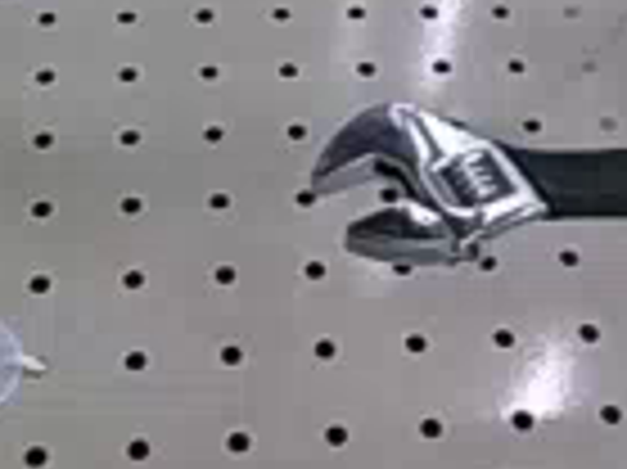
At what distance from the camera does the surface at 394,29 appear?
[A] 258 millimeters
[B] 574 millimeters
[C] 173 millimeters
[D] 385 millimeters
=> [D]
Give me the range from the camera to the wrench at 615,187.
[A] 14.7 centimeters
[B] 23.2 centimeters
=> [B]
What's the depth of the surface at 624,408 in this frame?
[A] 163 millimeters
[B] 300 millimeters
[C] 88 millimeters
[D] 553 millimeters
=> [B]
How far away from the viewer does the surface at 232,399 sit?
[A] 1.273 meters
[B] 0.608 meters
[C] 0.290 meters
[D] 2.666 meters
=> [C]
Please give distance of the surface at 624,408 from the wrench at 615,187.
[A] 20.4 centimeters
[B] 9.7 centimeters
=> [B]
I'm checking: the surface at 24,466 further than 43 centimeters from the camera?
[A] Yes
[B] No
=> [B]
